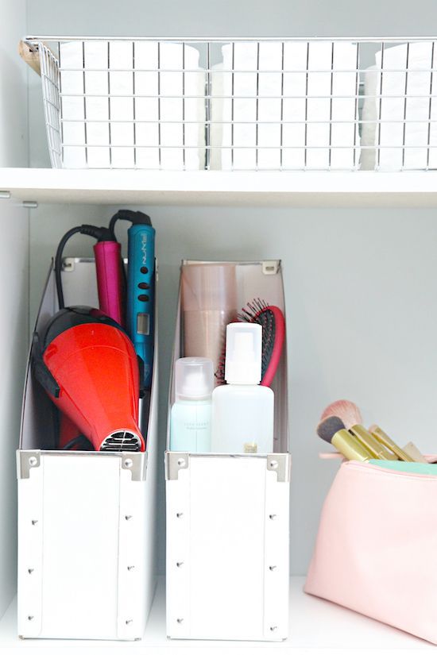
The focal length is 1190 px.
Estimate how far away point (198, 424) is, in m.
1.004
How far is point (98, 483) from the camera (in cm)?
97.1
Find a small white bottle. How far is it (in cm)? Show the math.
Location: (243, 395)
Edge pixels: (241, 451), (245, 324)
Size in pixels = sqrt((245 - 241)**2 + (451 - 324)**2) = 127 px
Physical size ~ 10.6 cm
Depth = focal length * physical size / size in pixels = 1190 * 10.6 / 127 = 99.3 cm
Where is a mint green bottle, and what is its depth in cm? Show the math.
Location: (192, 406)
Edge pixels: (189, 452), (195, 357)
Size in pixels = sqrt((195 - 189)**2 + (452 - 357)**2) = 95 px
Physical size ~ 8.0 cm
Depth = focal length * physical size / size in pixels = 1190 * 8.0 / 95 = 100.2 cm
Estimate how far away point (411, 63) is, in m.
0.958
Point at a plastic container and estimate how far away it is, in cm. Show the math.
Location: (83, 512)
Edge pixels: (71, 258), (90, 636)
Size in pixels = sqrt((90 - 71)**2 + (636 - 258)**2) = 378 px
Physical size ~ 31.2 cm
Depth = focal length * physical size / size in pixels = 1190 * 31.2 / 378 = 98.2 cm
